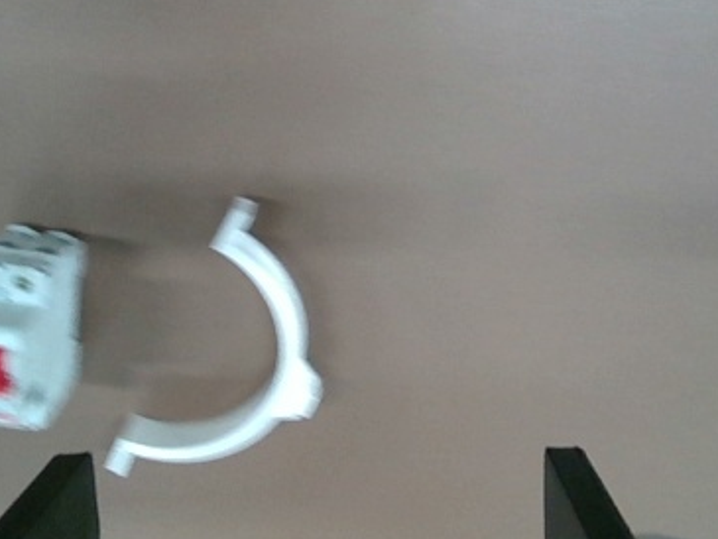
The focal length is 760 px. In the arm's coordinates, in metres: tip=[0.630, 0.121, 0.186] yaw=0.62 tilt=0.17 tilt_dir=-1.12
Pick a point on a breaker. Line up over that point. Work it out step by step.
Breaker: at (4, 325)
Going straight down, the gripper lands at: (353, 201)
Gap right in the picture ≈ -0.136 m
Gap up in the picture ≈ -0.033 m
Picture right, in the arm's axes = (cos(yaw), sin(yaw)) = (cos(0.62), sin(0.62)) = (0.814, 0.581)
Picture up, in the arm's axes = (-sin(yaw), cos(yaw)) = (-0.581, 0.814)
Move = gap right * picture right + gap up * picture up = -0.136 * (0.814, 0.581) + (-0.033) * (-0.581, 0.814) = (-0.092, -0.106) m
Target = tip + move = (0.630, 0.121) + (-0.092, -0.106) = (0.538, 0.015) m
Length of the move = sqrt((-0.092)^2 + (-0.106)^2) = 0.140 m
Lined up before the move (within 0.02 m)? 0.140 >= 0.02, so no
